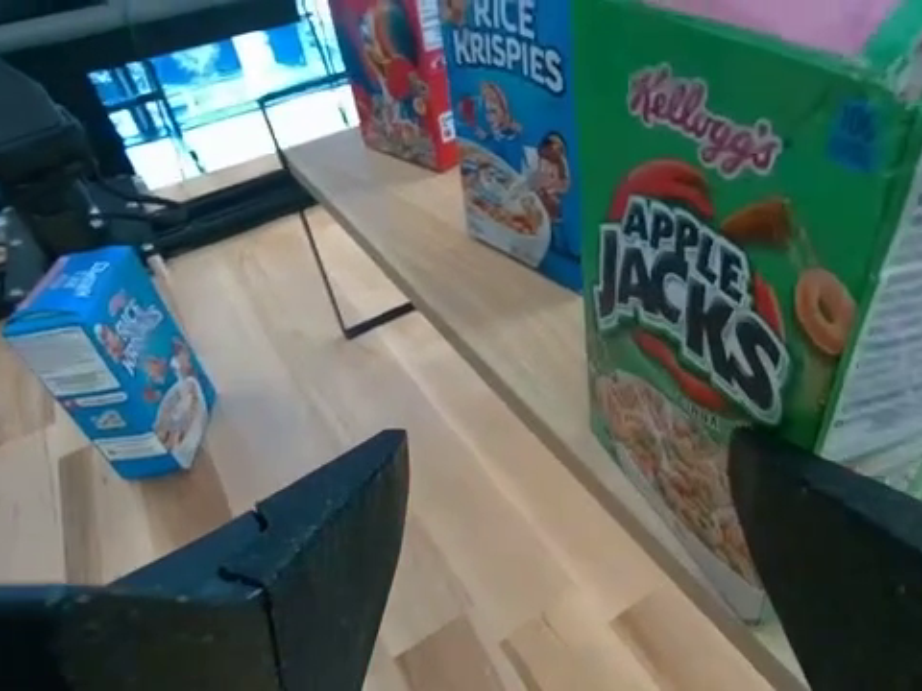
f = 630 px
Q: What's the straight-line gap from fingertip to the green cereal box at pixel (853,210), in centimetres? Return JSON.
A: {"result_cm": 5.7}
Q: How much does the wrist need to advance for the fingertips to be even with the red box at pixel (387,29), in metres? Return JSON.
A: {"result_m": 0.239}
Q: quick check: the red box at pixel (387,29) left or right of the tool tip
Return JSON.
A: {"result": "left"}
